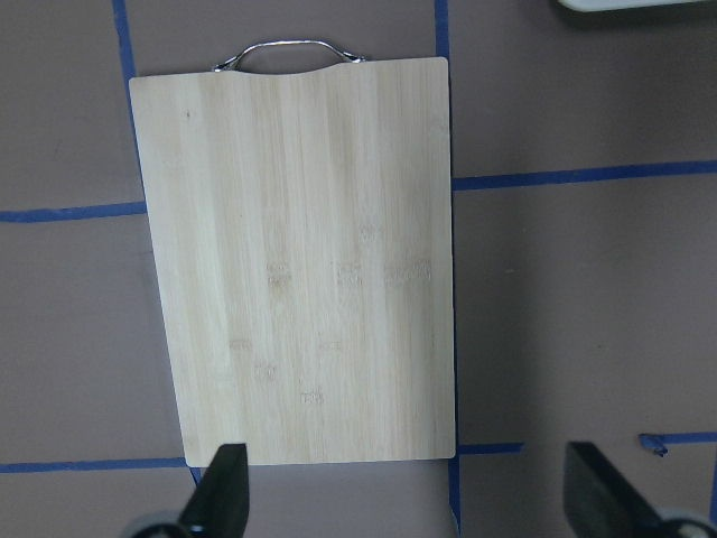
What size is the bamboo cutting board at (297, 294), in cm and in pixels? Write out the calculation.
Physical size ≈ 32.4 cm
Edge pixels: (289, 75), (304, 461)
Size in the image = √((304 - 289)² + (461 - 75)²) = 386 px
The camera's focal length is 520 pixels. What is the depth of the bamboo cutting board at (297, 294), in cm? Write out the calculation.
Depth = focal length × physical size / size in the image = 520 × 32.4 / 386 = 43.6 cm
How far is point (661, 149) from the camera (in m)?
0.394
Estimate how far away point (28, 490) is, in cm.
49.1
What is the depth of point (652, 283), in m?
0.421
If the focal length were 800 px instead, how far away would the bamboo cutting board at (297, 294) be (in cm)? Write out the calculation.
Depth = focal length × physical size / size in the image = 800 × 32.4 / 386 = 67.2 cm
